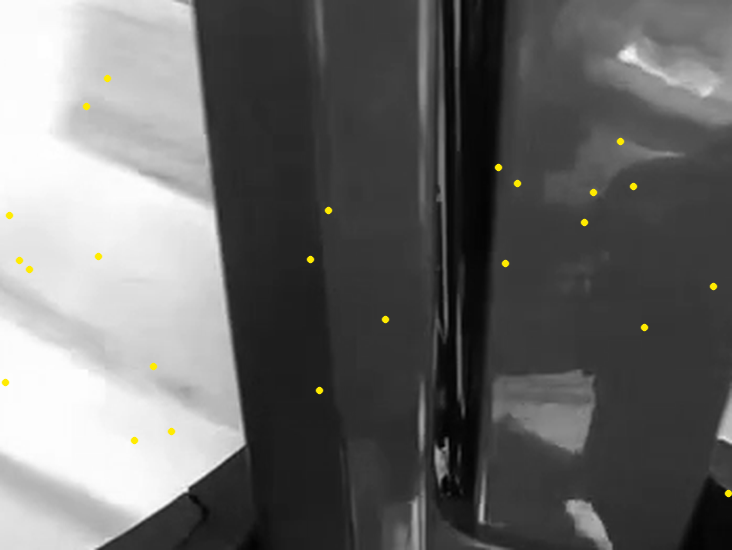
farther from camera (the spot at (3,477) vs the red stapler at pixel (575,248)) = spot at (3,477)
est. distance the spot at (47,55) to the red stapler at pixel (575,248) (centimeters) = 14
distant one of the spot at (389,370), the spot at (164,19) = spot at (164,19)
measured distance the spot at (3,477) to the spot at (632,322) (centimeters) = 19
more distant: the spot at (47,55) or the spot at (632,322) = spot at (47,55)
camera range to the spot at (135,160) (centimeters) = 16
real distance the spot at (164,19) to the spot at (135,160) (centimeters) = 3
